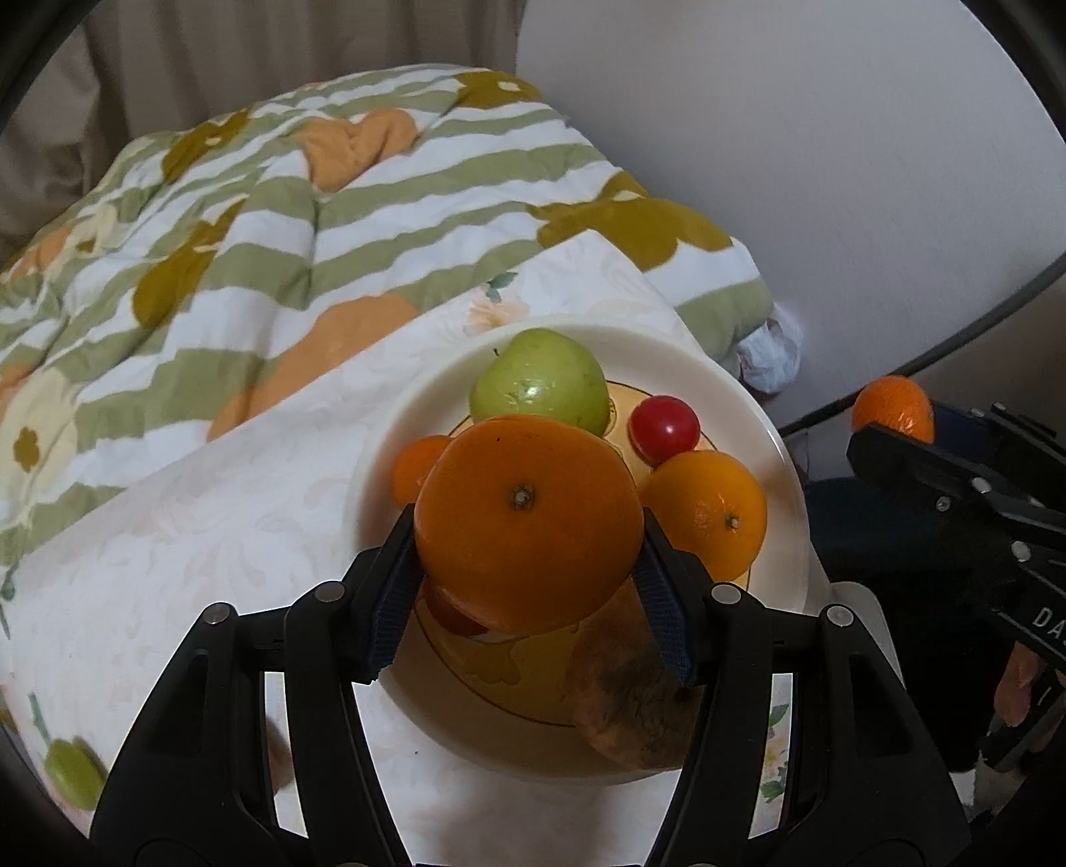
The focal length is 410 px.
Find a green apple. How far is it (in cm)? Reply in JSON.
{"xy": [545, 374], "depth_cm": 14.7}
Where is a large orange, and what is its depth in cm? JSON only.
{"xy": [527, 510], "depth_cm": 8.3}
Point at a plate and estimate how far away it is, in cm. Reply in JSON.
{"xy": [490, 727], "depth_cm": 12.1}
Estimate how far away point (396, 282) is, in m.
0.406
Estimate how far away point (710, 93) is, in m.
0.499
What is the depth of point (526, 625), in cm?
8.3
